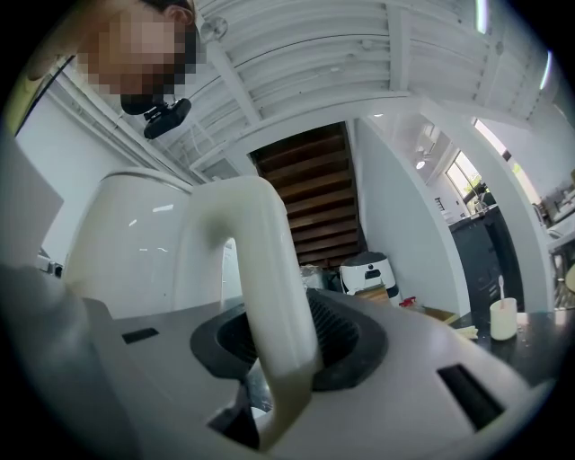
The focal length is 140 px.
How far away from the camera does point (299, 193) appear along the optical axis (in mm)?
1972

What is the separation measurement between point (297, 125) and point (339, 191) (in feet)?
3.608

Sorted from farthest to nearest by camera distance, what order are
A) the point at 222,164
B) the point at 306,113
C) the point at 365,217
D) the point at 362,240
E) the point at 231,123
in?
the point at 362,240
the point at 365,217
the point at 222,164
the point at 231,123
the point at 306,113

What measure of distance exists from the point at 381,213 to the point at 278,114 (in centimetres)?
162.2

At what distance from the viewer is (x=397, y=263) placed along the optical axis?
1.226 metres

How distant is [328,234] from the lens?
7.641 feet

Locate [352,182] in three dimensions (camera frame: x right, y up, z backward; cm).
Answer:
(88.6, 62.7, -177.3)

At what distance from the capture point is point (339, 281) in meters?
2.098

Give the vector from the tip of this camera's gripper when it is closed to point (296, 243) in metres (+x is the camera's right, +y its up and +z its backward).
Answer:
(0.121, -0.275, -2.496)

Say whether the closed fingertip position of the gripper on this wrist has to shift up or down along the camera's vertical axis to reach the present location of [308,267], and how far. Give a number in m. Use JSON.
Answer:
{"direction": "down", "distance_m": 0.444}

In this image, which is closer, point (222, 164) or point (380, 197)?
point (380, 197)

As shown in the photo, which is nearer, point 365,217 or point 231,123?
point 231,123

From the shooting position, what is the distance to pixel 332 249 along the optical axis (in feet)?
8.386

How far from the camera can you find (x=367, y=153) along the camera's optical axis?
1370 millimetres

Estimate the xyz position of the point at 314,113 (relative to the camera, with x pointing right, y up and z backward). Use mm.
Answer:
(260, 1195, -1171)

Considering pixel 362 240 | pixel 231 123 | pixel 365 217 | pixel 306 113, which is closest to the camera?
pixel 306 113

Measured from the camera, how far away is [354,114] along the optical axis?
115.8 cm

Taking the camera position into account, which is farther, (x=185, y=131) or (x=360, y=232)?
(x=360, y=232)

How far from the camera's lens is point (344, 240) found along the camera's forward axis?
7.731 ft

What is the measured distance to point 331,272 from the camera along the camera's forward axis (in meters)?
2.341

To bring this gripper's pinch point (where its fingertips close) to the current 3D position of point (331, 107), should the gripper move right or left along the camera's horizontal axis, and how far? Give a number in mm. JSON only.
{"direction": "right", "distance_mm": 431}

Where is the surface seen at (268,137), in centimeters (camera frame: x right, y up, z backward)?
(-25.3, 103.7, -138.3)

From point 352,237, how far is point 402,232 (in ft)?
4.231

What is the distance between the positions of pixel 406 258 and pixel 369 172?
1074 mm

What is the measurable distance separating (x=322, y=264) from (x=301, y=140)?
7.090 feet

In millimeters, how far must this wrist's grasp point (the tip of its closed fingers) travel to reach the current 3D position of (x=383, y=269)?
1522

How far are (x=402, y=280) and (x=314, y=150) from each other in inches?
73.49
